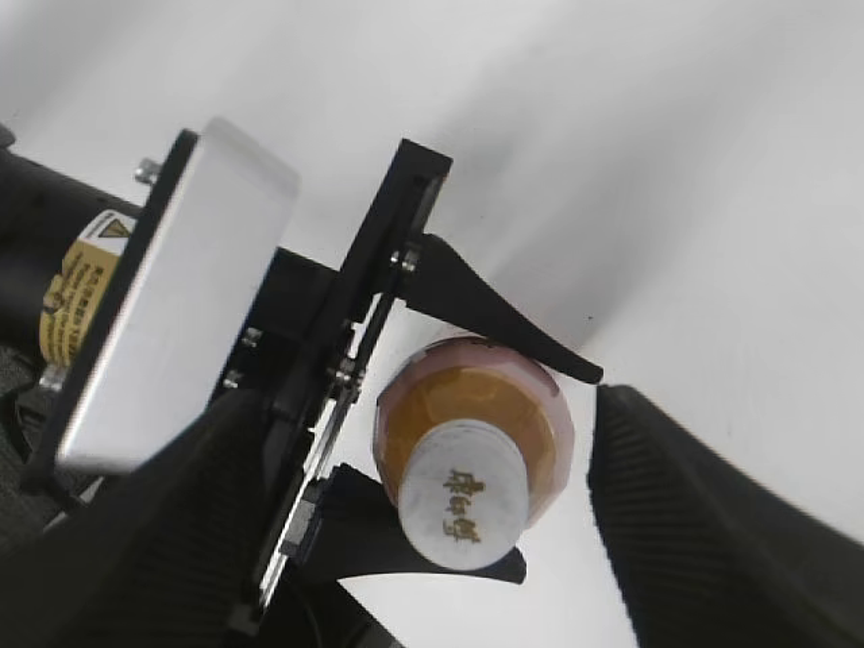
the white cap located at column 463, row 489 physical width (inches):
1.1
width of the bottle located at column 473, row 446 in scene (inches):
2.3
